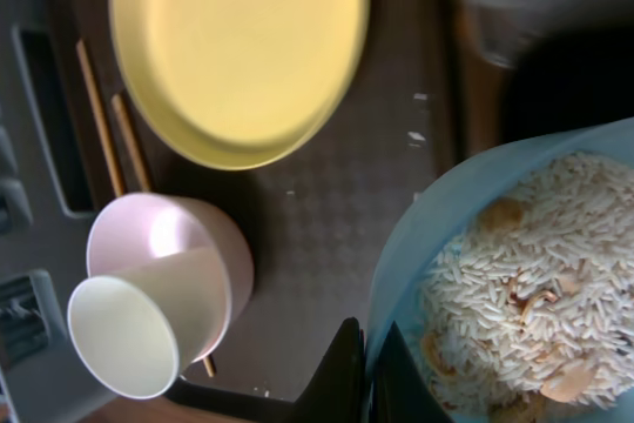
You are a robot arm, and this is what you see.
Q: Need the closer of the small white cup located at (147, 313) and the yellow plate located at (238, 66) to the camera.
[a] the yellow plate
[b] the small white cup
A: b
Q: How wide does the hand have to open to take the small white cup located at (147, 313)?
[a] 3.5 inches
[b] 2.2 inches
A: a
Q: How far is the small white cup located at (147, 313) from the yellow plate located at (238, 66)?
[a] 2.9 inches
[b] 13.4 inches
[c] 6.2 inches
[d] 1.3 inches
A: c
